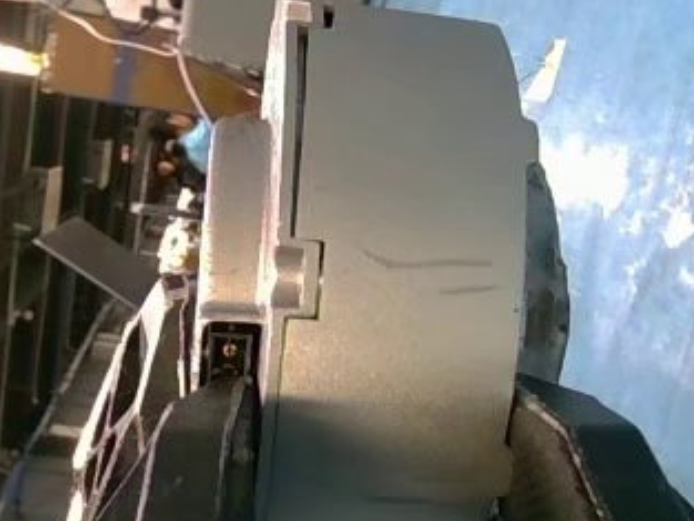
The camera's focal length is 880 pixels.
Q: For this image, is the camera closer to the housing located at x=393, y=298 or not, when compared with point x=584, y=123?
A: Yes
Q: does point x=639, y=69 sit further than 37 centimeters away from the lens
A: No
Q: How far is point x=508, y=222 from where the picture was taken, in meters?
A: Roughly 0.091 meters.
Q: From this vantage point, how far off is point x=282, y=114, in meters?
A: 0.093 meters or so.
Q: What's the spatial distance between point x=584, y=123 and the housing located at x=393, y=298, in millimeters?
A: About 236 millimeters apart.
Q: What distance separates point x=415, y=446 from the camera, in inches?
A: Approximately 3.4 inches.
